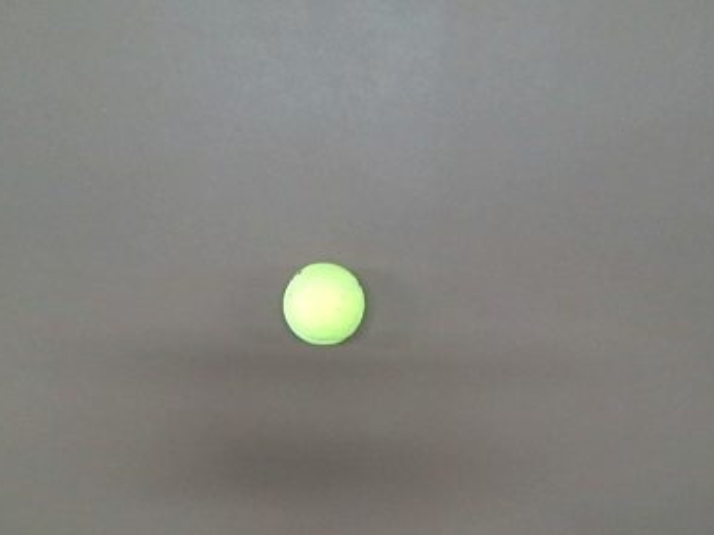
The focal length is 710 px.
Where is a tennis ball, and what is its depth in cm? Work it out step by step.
Position in the image: (323, 297)
Endpoints: (324, 262), (324, 343)
Size in the image = 343 - 262 = 81 px
Real size ~ 6.4 cm
Depth = focal length * real size / size in the image = 710 * 6.4 / 81 = 56.1 cm
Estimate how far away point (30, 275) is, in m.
0.599
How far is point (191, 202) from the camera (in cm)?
58.0
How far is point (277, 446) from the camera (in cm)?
63.4
